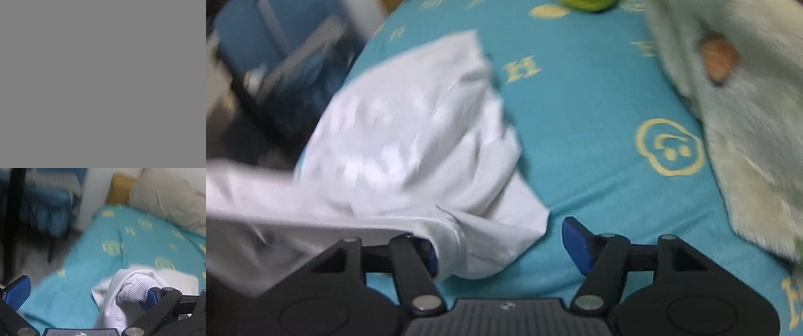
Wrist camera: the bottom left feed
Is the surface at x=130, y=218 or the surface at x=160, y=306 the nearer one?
the surface at x=160, y=306
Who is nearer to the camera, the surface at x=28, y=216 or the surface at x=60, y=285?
the surface at x=60, y=285
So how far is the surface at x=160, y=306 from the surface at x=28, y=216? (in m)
approx. 1.000 meters
